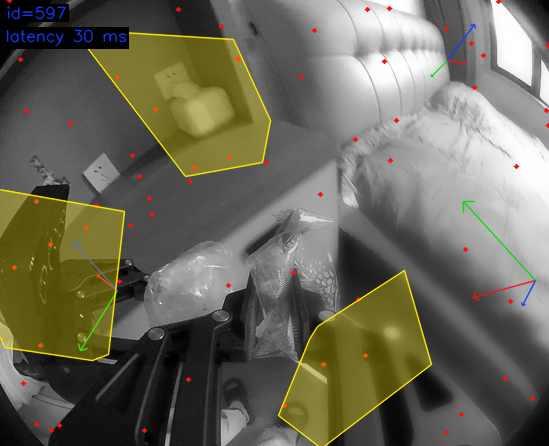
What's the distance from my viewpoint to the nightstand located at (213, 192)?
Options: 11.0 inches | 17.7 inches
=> 11.0 inches
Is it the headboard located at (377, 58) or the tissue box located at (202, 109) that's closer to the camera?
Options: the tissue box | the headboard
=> the tissue box
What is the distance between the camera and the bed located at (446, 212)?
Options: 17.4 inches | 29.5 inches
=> 17.4 inches
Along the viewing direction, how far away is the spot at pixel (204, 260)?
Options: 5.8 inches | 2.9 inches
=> 5.8 inches
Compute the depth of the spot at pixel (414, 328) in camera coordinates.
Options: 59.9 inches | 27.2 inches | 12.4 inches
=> 27.2 inches
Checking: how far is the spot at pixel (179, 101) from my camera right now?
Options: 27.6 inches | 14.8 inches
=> 14.8 inches
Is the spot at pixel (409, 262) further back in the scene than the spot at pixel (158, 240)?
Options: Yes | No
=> Yes
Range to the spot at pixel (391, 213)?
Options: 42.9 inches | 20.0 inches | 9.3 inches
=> 20.0 inches
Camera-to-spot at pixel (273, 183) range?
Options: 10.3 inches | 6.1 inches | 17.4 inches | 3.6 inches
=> 10.3 inches
